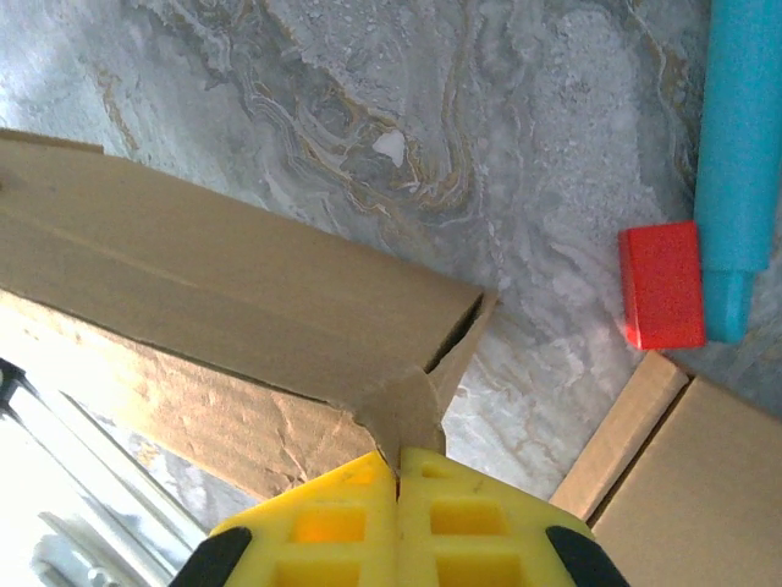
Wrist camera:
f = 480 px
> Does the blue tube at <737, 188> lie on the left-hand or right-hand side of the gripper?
Right, judging by the image.
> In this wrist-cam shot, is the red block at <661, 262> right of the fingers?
yes
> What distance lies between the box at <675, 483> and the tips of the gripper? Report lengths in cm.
Estimated at 17.4 cm.
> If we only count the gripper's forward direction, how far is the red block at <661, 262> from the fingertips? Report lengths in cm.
14.1 cm.
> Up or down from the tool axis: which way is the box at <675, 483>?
Go down.
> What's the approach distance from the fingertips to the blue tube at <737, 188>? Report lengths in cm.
14.4 cm more.
